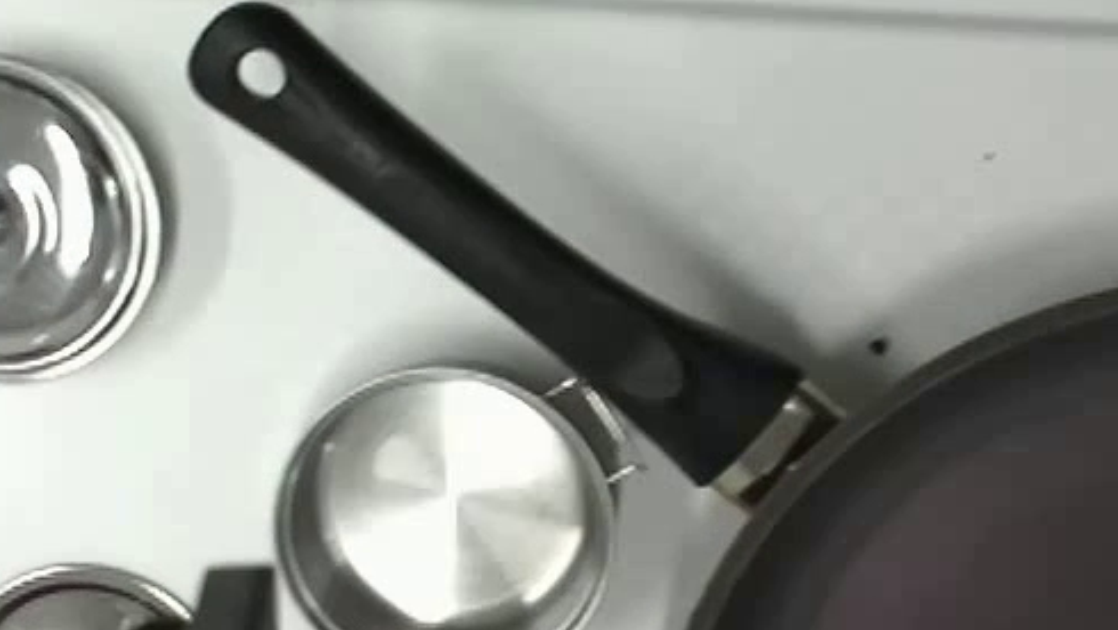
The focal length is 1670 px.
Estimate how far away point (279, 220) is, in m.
0.515
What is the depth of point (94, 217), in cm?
49.1
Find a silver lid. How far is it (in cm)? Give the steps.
Location: (7, 220)
Opposite edges: (3, 58), (3, 375)
Span in the image = 375 - 58 = 317 px
True span ≈ 9.6 cm
Depth = focal length · true span / span in the image = 1670 · 9.6 / 317 = 50.6 cm
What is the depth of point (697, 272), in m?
0.491
